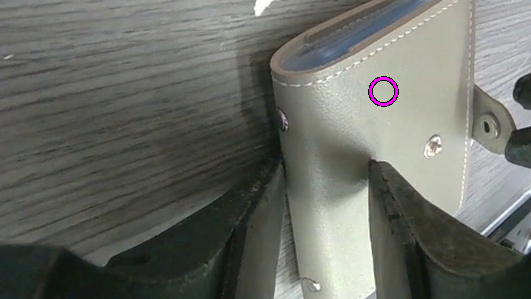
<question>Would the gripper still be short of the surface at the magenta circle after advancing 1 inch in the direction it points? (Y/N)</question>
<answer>N</answer>
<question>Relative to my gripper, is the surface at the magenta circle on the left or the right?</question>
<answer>I'm going with right.</answer>
